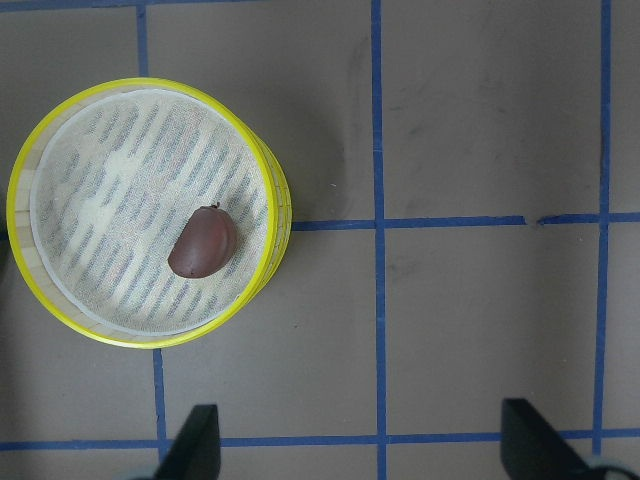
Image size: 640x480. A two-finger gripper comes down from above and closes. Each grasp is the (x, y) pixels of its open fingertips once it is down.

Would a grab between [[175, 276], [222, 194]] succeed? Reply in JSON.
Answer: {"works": true}

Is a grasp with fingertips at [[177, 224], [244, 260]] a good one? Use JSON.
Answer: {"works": true}

